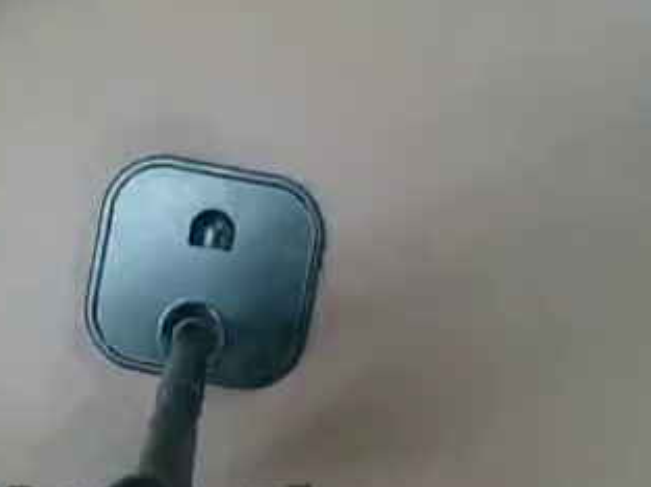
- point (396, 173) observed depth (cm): 47.3
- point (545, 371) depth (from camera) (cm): 48.3
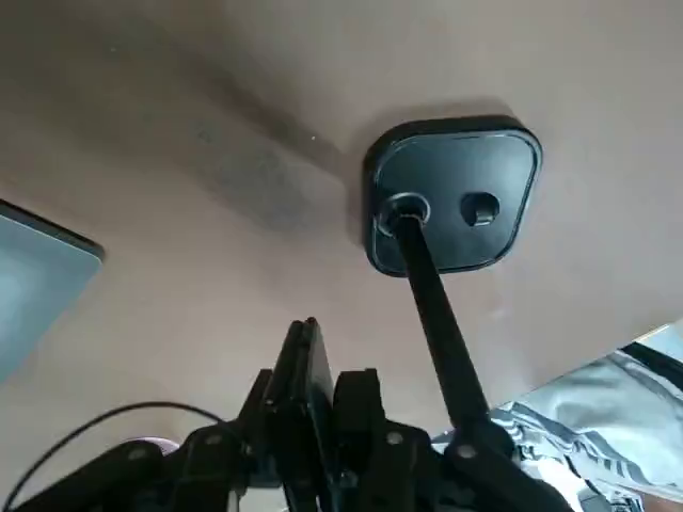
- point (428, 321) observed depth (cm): 22.3
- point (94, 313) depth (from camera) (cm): 33.3
